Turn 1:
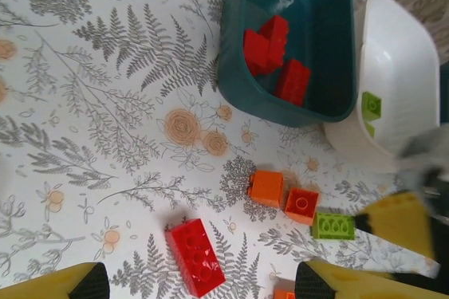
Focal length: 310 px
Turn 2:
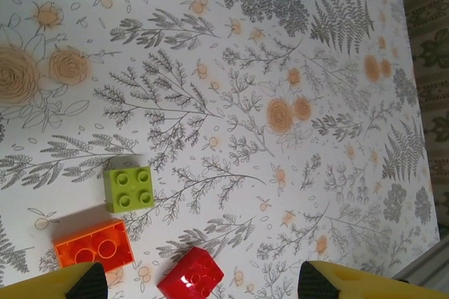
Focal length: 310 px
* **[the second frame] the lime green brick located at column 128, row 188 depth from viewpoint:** 23.0 centimetres
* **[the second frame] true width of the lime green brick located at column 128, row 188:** 3.5 centimetres
